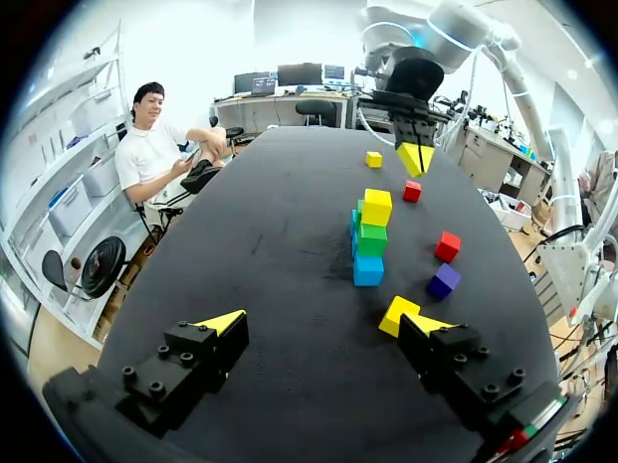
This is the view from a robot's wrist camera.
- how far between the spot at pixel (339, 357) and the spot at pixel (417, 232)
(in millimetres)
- Just about 233 mm.
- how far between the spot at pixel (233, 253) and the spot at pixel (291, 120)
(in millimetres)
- Just about 2850 mm.
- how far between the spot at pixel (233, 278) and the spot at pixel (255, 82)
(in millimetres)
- Just about 2821 mm.
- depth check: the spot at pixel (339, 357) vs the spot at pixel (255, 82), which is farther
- The spot at pixel (255, 82) is more distant.
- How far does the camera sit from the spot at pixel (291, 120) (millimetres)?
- 2647 mm or so.
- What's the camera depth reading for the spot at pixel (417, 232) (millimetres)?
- Estimated at 311 mm.
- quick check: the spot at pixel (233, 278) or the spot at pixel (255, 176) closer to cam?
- The spot at pixel (233, 278).
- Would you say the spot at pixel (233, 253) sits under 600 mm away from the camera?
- Yes.
